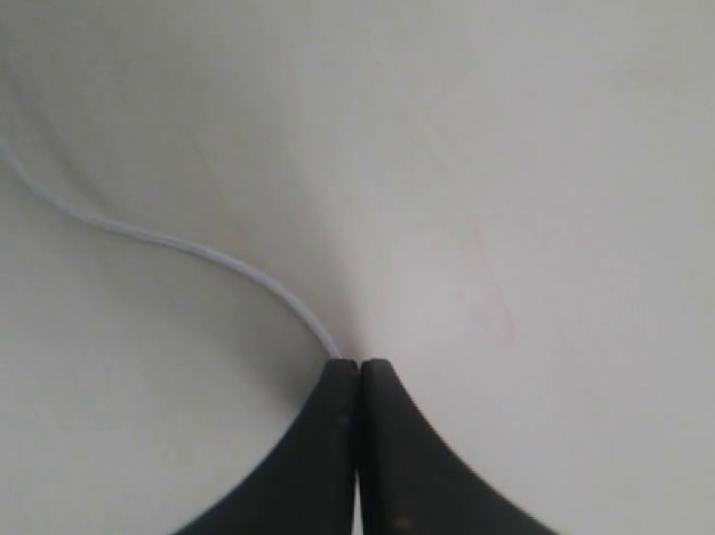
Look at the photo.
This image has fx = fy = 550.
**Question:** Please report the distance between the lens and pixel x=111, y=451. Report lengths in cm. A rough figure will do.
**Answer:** 13

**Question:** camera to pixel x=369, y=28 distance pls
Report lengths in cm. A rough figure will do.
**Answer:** 15

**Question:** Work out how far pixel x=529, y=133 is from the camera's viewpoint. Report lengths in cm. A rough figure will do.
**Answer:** 16

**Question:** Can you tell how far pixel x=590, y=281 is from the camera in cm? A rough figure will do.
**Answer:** 15

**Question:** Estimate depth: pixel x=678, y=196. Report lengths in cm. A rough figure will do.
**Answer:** 16

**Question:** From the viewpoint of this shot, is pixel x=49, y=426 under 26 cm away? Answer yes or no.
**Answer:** Yes.

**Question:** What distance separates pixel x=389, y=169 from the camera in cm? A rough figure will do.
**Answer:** 15

